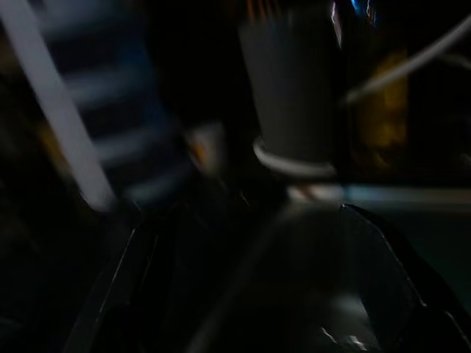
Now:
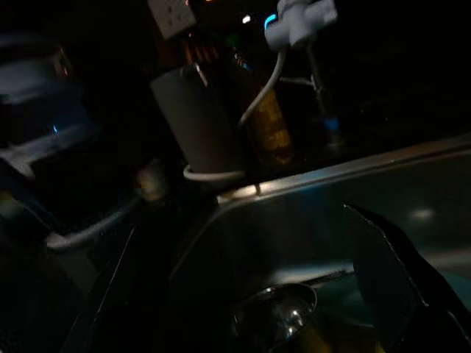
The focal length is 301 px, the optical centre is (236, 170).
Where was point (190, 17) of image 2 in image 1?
out of view
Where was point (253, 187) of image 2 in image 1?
[339, 188]
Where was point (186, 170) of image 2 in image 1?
[257, 147]
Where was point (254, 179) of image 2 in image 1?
[345, 178]
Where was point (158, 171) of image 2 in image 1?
[219, 139]
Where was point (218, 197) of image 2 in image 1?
[291, 190]
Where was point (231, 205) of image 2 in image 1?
[307, 205]
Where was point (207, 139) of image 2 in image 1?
[297, 115]
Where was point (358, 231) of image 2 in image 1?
on the gripper
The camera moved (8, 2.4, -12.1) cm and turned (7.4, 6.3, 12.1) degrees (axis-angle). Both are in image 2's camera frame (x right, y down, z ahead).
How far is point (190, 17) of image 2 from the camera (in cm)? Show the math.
Match in image 1: out of view, so can't triangulate
Depth ≈ 55.8 cm
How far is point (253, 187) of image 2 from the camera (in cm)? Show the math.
Match in image 1: (339, 188)
Lens distortion: small
With the camera's turn undone = (339, 188) rotated by (-7.4, -6.3, -12.1) degrees = (310, 208)
Disparity in x = 310 − 253 = 57 px
Pixels from centre = 310 − 236 = 74 px
Depth = (focal length × move right − pixels from centre × move ahead) ÷ disparity = (301 × 8 − 74 × (-12.1)) ÷ 57 = (2408 − (-895.4)) ÷ 57 = 3303.4 ÷ 57 = 58.0 cm
